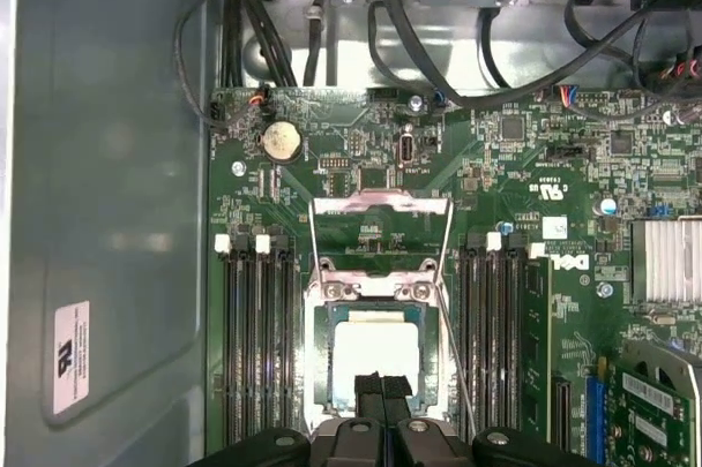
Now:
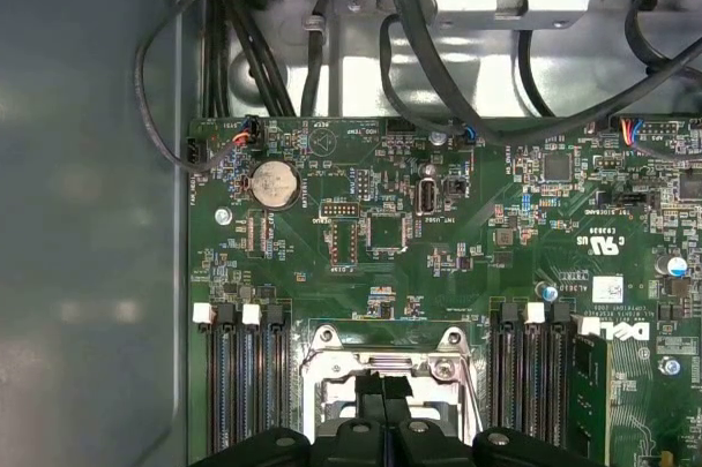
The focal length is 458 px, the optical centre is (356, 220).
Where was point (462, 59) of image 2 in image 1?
[437, 42]
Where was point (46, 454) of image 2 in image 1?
[116, 316]
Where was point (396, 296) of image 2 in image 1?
[382, 234]
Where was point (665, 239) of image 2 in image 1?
[600, 186]
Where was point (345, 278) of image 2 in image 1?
[340, 219]
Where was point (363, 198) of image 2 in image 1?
[354, 153]
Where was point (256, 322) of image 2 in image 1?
[267, 251]
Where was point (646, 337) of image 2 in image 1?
[586, 266]
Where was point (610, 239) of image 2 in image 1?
[556, 186]
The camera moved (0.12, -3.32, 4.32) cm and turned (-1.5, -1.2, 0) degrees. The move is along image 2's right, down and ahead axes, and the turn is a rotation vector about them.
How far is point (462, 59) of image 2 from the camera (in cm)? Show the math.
In image 1: (437, 42)
Lens distortion: small
Corrected for the turn = (437, 42) rotated by (1.5, 1.2, 0) degrees = (448, 27)
Disparity in y = 27 − 59 = -32 px
Pixels from centre = 27 − 220 = -193 px
Depth = (focal length × move down − pixels from centre × move ahead) ÷ disparity = (458 × (-3.32) − (-193) × 4.32) ÷ (-32) = (-1520.56 − (-833.76)) ÷ (-32) = -686.8 ÷ (-32) = 21.5 cm
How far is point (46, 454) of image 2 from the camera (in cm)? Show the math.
In image 1: (116, 316)
Lens distortion: small
Corrected for the turn = (116, 316) rotated by (1.5, 1.2, 0) degrees = (129, 303)
Disparity in y = 303 − 454 = -151 px
Pixels from centre = 303 − 220 = 83 px
Depth = (focal length × move down − pixels from centre × move ahead) ÷ disparity = (458 × (-3.32) − 83 × 4.32) ÷ (-151) = (-1520.56 − 358.56) ÷ (-151) = -1879.12 ÷ (-151) = 12.4 cm
